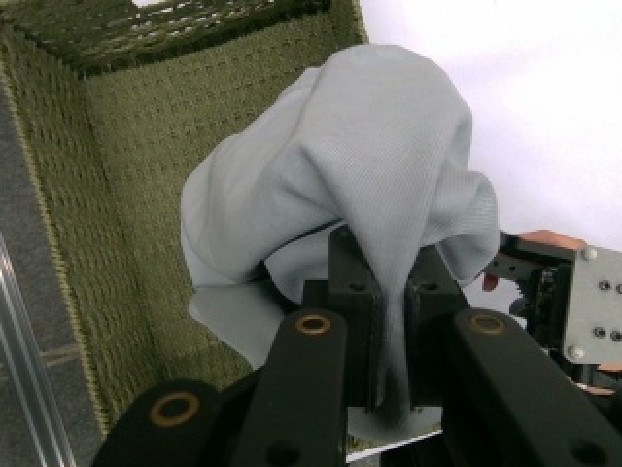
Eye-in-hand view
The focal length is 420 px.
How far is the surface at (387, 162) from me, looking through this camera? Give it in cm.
9.4cm or so.
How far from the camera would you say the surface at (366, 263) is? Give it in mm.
Approximately 94mm.
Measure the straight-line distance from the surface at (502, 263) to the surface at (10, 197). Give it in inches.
Just about 47.8in.
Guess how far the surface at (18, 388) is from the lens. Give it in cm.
About 109.9cm from the camera.
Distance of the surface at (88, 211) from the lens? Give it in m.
That's 0.357m.
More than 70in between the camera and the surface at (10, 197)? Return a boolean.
false
